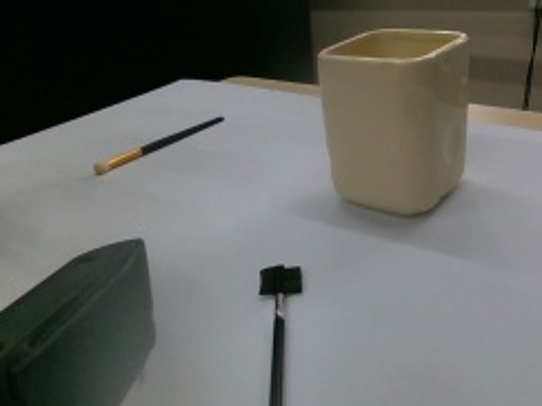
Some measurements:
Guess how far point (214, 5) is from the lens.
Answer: 119 centimeters.
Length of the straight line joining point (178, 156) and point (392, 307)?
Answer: 31 centimeters.
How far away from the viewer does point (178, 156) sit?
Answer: 50 centimeters.
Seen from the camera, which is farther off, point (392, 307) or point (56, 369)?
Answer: Point (392, 307).
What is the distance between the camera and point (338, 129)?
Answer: 33 centimeters.
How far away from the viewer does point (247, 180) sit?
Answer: 43 centimeters.
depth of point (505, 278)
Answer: 26 centimeters.
